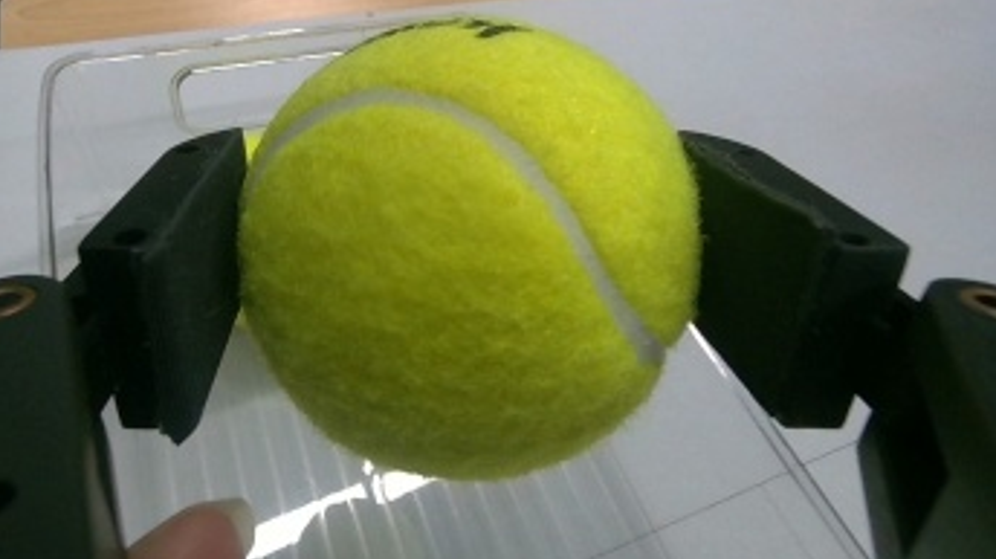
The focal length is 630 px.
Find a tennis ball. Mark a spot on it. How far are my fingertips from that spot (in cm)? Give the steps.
Where the fingertips would meet: at (444, 201), depth ≈ 10.8 cm
Tennis ball: at (470, 241), depth ≈ 7.7 cm
Forward = object depth − fingertip depth = 7.7 − 10.8 = -3.1 cm
Right of the fingertips ≈ 0.2 cm
Down from the fingertips ≈ 0.6 cm
Distance = √(forward² + right² + down²) = √((-3.1)² + 0.2² + 0.6²) = 3.2 cm
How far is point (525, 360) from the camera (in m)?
0.080
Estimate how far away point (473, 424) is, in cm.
8.3
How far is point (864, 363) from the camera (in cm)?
7.9
